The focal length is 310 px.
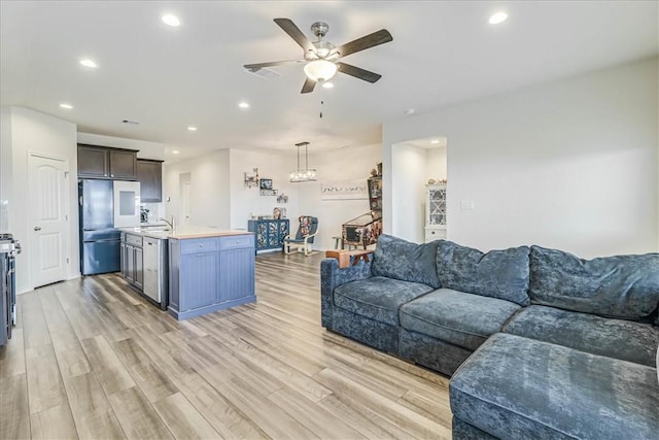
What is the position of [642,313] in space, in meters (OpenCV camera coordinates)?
(2.03, 0.61, 2.02)

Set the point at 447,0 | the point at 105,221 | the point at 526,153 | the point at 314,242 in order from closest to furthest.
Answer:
the point at 447,0 < the point at 526,153 < the point at 105,221 < the point at 314,242

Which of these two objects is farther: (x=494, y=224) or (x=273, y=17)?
(x=494, y=224)

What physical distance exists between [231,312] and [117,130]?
15.3 ft

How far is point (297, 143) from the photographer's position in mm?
7461

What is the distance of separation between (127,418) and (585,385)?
7.89 ft

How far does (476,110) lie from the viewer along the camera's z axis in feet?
14.9

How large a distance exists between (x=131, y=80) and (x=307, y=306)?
3443mm

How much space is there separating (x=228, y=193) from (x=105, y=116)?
3400 millimetres

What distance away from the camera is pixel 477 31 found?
107 inches

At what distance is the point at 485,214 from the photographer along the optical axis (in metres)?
4.52

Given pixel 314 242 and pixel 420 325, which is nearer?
pixel 420 325

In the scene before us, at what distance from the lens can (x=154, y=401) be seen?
202cm

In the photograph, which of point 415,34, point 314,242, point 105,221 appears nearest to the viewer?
point 415,34

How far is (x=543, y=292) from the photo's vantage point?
2.39 m

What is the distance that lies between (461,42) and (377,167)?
14.8 feet

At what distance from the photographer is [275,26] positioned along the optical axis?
2617 millimetres

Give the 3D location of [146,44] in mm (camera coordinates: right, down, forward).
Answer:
(-1691, -1620, 2867)

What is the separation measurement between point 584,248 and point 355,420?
364cm

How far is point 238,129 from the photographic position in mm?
6059

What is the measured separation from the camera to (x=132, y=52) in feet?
9.82

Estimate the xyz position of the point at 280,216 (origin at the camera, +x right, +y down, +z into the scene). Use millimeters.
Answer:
(-1450, -92, 9188)

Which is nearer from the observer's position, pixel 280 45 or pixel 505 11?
pixel 505 11
